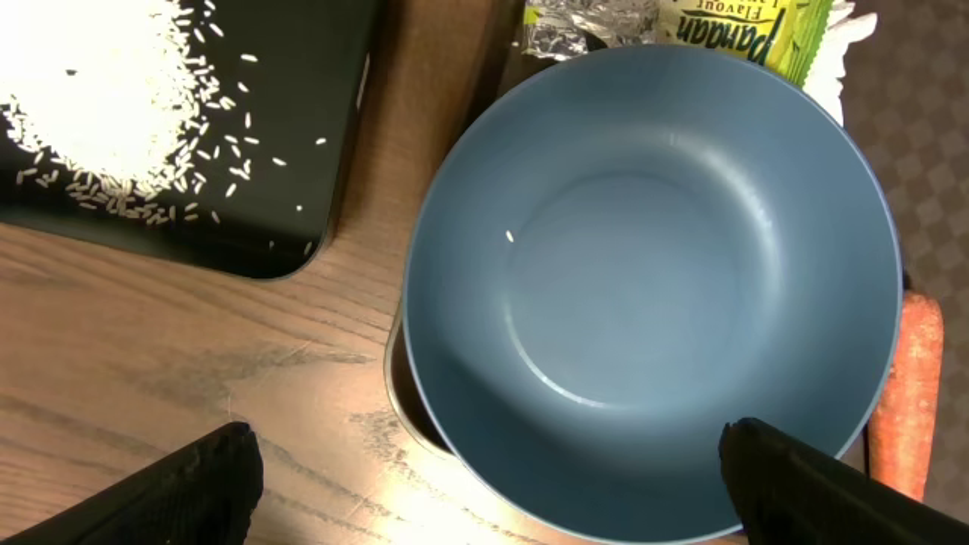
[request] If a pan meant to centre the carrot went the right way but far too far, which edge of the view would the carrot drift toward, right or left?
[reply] Left.
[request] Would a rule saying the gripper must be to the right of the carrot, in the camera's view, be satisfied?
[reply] No.
